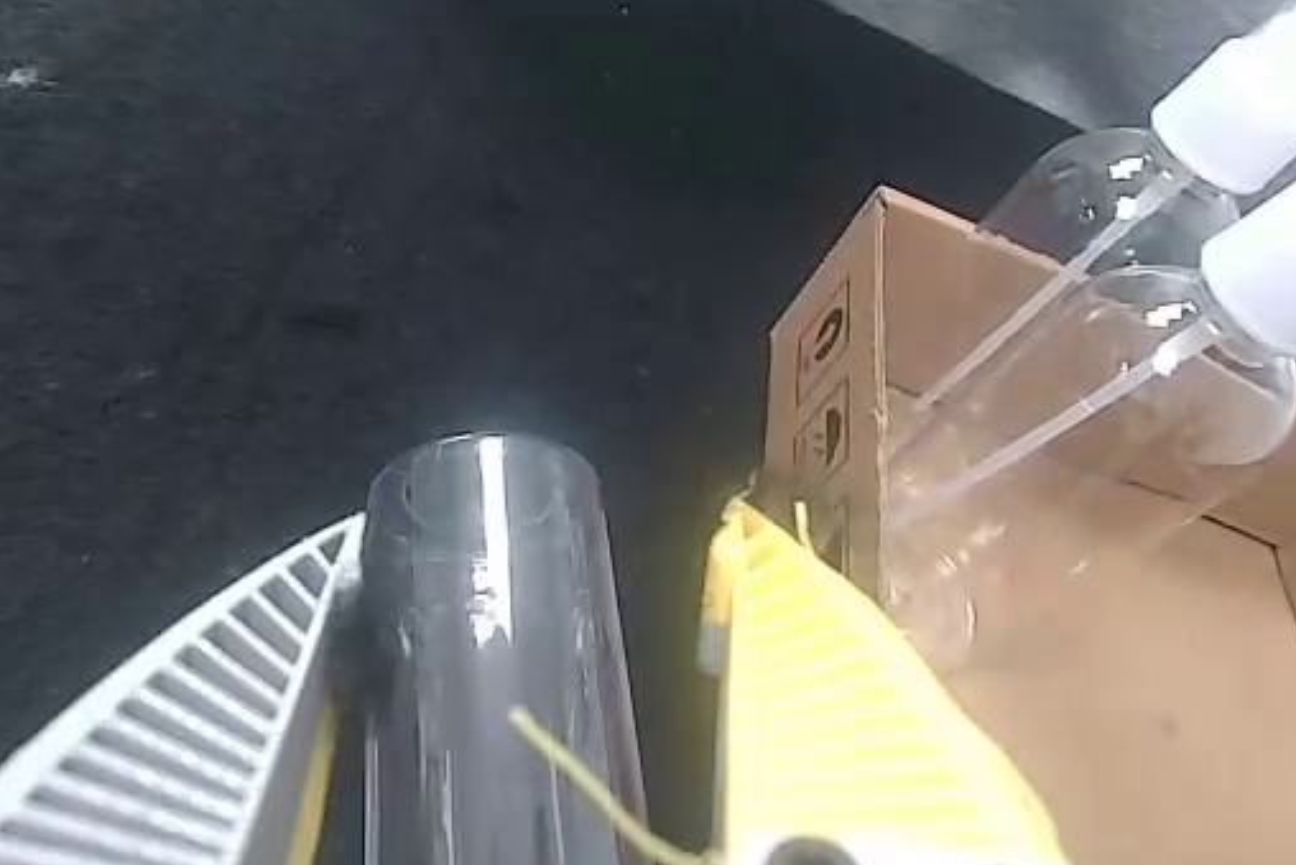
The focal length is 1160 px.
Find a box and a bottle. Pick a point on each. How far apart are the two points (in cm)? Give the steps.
Box: at (1172, 731), depth ≈ 26.6 cm
Bottle: at (1116, 200), depth ≈ 22.7 cm
Gap across the image ≈ 12.2 cm
Depth gap = 26.6 - 22.7 = 3.9 cm
Distance = √(gap across the image² + depth gap²) = √(12.2² + 3.9²) = 12.8 cm
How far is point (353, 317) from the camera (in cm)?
26.4
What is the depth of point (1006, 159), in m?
0.408
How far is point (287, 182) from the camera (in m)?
0.284
